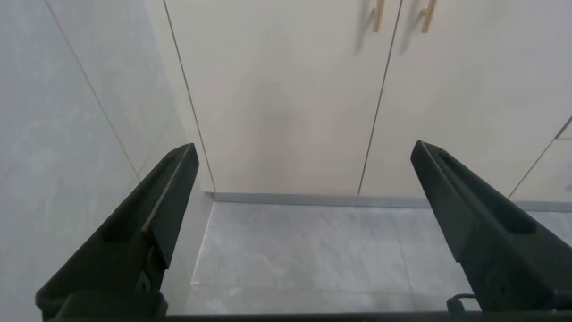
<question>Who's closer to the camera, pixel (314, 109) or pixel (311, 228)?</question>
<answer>Pixel (314, 109)</answer>
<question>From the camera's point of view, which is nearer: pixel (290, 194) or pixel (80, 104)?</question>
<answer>Pixel (80, 104)</answer>
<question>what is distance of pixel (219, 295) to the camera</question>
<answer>696mm</answer>
